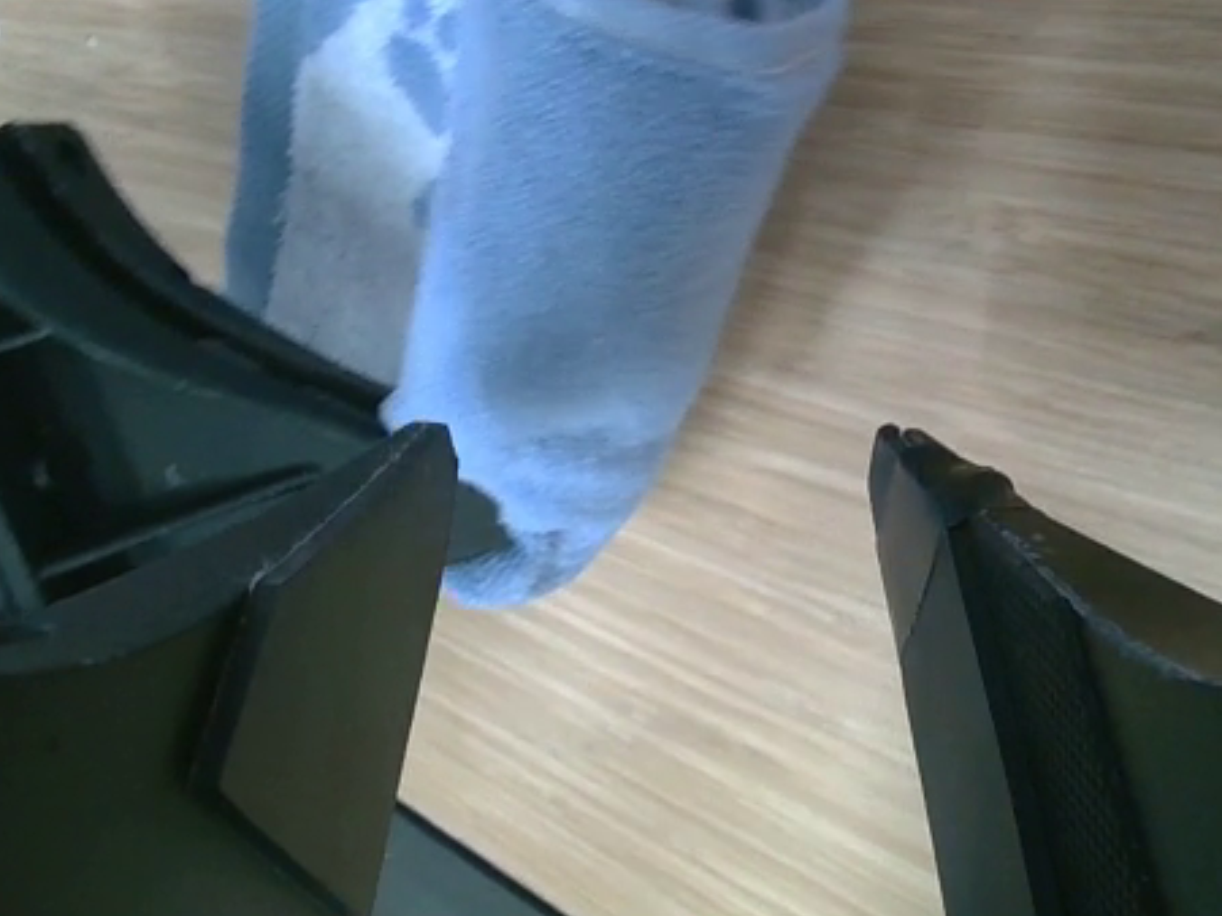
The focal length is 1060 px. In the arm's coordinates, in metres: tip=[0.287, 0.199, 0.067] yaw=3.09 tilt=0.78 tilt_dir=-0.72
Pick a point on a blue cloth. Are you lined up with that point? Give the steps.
Blue cloth: at (640, 55)
Where the gripper would land if lowered straight down: (844, 333)
Gap right in the image ≈ -0.003 m
Gap up in the image ≈ 0.055 m
Image right, in the arm's axes = (cos(yaw), sin(yaw)) = (cos(3.09), sin(3.09)) = (-0.999, 0.052)
Image up, in the arm's axes = (-sin(yaw), cos(yaw)) = (-0.052, -0.999)
Move = gap right × image right + gap up × image up = -0.003 × (-0.999, 0.052) + 0.055 × (-0.052, -0.999) = (0.000, -0.055) m
New position = tip + move = (0.287, 0.199) + (0.000, -0.055) = (0.287, 0.144) m
Distance to move = √(0.000² + (-0.055)²) = 0.055 m
Lined up (within 0.02 m)? 0.055 ≥ 0.02, so no
